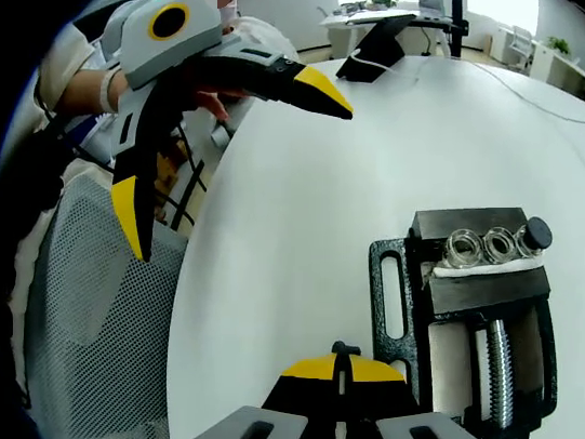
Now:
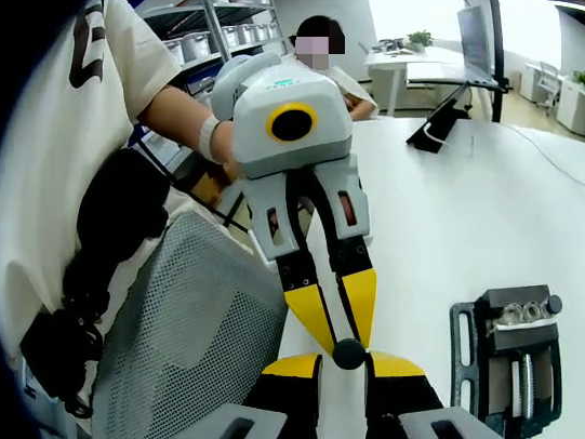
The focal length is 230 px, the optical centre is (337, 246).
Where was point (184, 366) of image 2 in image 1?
[83, 342]
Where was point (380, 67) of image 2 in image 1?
[335, 27]
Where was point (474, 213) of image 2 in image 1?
[411, 133]
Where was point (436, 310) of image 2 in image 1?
[349, 254]
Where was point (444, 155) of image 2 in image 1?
[382, 84]
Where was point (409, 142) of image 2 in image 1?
[340, 75]
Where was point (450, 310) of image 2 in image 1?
[369, 254]
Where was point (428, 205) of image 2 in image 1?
[350, 130]
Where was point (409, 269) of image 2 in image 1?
[314, 203]
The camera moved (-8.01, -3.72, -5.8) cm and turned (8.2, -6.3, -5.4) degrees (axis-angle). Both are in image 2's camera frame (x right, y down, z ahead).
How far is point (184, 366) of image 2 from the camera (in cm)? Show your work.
Match in image 1: (83, 342)
Lens distortion: too large to triangulate
Estimated depth: about 16.6 cm
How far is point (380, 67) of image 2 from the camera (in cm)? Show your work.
Match in image 1: (335, 27)
Lens distortion: too large to triangulate
Estimated depth: about 149.9 cm
